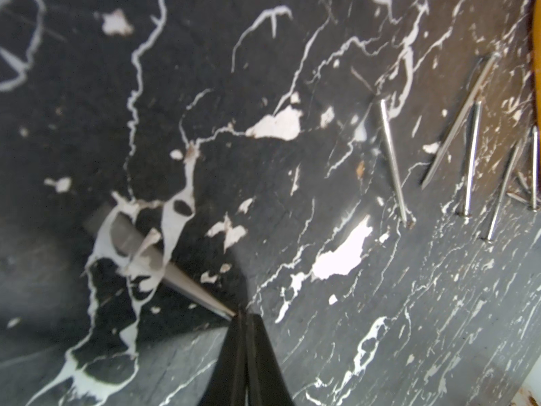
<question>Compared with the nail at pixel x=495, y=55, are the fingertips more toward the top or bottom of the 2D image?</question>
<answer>The fingertips are nearer the bottom of the 2D image than the nail at pixel x=495, y=55.</answer>
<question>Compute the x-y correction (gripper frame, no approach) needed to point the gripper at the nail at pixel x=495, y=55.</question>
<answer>You'd move 0.127 m to the right and 0.097 m up.</answer>
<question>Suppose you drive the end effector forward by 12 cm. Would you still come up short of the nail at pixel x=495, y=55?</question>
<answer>No.</answer>
